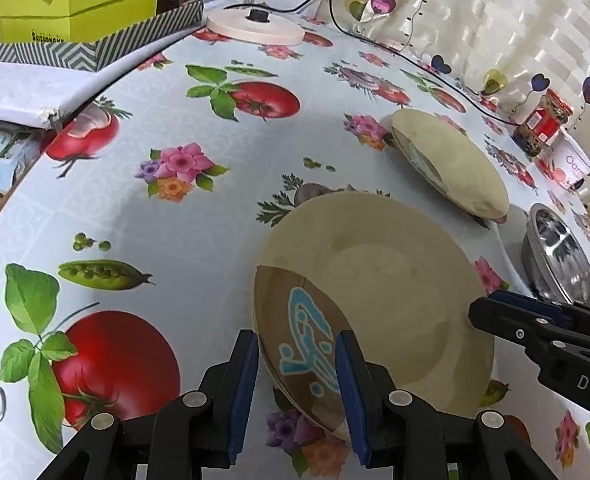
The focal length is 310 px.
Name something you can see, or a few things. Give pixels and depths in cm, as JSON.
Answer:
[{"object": "round white lid", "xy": [256, 25], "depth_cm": 35.8}, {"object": "beige plate", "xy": [377, 296], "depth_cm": 16.7}]

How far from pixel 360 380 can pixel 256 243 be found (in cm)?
11.1

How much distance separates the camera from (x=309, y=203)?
0.169 m

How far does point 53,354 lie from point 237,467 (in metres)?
0.105

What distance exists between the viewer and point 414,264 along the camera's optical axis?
7.14 inches

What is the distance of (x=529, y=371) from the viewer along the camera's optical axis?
17.9 cm

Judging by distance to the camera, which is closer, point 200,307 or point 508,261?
point 200,307

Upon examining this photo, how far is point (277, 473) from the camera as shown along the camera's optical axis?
0.368 ft

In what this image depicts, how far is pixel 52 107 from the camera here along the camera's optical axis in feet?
0.667

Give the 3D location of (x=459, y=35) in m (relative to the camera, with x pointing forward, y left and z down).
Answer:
(0.433, -0.307, -0.391)

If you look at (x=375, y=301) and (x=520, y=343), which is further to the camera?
(x=375, y=301)

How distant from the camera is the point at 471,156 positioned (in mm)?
302

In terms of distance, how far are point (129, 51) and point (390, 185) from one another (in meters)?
0.326

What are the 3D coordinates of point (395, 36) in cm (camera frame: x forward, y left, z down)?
(49.1, -19.4, -40.0)

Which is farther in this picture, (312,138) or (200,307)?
(312,138)

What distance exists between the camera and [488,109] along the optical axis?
515 mm

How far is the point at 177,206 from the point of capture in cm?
17.8
